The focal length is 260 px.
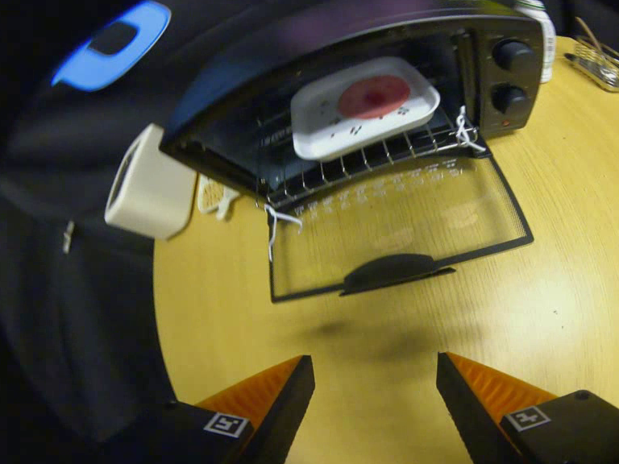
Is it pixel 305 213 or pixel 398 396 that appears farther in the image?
pixel 305 213

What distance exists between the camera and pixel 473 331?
7.81 inches

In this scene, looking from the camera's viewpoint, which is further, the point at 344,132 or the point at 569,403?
the point at 344,132

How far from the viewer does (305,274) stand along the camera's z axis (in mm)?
314

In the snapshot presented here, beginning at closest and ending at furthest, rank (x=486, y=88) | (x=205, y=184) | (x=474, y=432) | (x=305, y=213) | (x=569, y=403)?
1. (x=569, y=403)
2. (x=474, y=432)
3. (x=486, y=88)
4. (x=305, y=213)
5. (x=205, y=184)

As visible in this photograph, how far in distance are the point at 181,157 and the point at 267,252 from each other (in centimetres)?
18.5

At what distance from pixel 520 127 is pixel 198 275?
53.6 cm

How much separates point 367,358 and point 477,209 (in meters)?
0.217

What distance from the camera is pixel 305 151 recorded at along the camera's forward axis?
26.9 centimetres

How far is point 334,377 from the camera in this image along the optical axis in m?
0.257

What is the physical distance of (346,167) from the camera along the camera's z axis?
275 millimetres

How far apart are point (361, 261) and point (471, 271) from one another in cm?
11.7

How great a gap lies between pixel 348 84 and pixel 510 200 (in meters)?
0.256

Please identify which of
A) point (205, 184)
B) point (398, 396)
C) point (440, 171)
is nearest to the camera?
point (398, 396)

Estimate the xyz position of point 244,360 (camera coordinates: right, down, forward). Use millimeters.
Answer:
(-105, 205, 332)

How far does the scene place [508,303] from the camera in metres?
0.188

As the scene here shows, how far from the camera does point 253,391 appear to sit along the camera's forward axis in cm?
10.1

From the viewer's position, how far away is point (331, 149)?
26.1 cm

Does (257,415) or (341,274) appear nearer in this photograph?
(257,415)

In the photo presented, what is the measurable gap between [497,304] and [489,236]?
0.262 feet

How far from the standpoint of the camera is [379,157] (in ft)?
0.845

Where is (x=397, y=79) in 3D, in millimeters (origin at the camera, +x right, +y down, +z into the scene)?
(88, -210, 250)

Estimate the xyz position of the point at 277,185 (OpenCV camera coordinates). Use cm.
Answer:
(-4.1, -6.5, 32.1)
